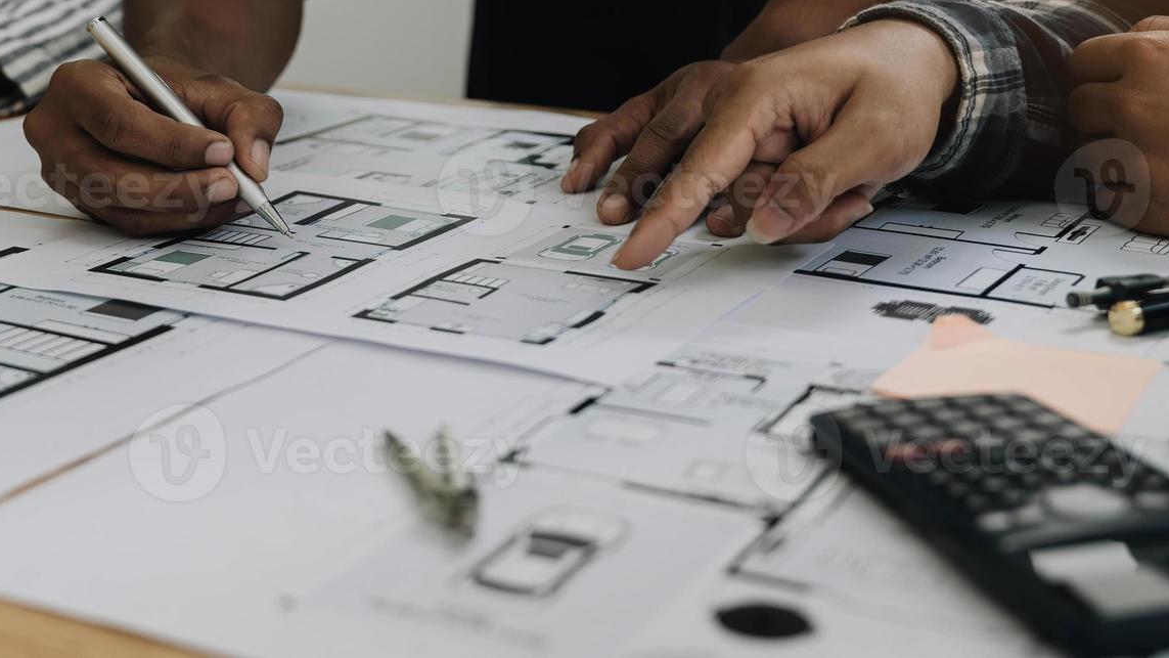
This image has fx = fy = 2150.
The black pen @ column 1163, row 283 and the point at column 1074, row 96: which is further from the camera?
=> Farther: the point at column 1074, row 96
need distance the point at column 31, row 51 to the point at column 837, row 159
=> Somewhere around 592 millimeters.
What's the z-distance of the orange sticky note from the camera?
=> I'd say 803 millimeters.
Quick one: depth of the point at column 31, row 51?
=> Somewhere near 1341 millimeters.
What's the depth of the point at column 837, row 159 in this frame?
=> Roughly 930 millimeters.
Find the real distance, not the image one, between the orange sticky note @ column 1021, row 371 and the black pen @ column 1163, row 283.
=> Around 100 millimeters.
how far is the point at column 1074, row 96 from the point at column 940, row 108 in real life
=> My estimate is 90 millimeters.
